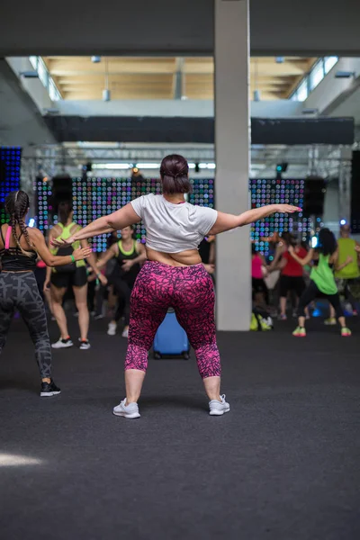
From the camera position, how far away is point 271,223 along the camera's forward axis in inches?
687

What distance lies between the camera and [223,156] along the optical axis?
441 inches

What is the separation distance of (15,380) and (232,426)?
2732 mm

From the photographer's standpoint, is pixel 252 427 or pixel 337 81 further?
pixel 337 81

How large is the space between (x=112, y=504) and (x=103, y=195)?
14226 mm

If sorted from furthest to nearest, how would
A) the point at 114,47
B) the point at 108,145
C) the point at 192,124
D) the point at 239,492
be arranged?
the point at 108,145 > the point at 192,124 > the point at 114,47 > the point at 239,492

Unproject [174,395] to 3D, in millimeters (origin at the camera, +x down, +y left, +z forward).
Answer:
(1016, 47, 6180)

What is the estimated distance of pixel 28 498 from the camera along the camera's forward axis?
3490 millimetres

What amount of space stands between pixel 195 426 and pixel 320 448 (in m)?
0.92

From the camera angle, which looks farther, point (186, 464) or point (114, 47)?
point (114, 47)

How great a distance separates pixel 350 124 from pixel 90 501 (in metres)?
15.2

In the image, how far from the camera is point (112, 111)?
20438 millimetres

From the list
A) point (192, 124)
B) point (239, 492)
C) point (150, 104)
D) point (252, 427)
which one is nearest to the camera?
point (239, 492)

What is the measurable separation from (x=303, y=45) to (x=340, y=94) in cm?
470

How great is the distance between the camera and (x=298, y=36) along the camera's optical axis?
12648 millimetres

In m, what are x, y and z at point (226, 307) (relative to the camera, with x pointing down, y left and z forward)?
(0.55, -0.68, 11.27)

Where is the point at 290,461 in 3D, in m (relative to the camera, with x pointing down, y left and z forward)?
(1.04, -0.60, 4.13)

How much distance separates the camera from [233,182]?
11148 millimetres

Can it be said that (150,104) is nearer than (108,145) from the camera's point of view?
Yes

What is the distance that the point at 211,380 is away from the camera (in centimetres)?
536

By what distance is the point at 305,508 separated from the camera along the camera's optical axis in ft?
10.9

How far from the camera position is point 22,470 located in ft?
13.0

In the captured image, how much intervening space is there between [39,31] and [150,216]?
843 centimetres
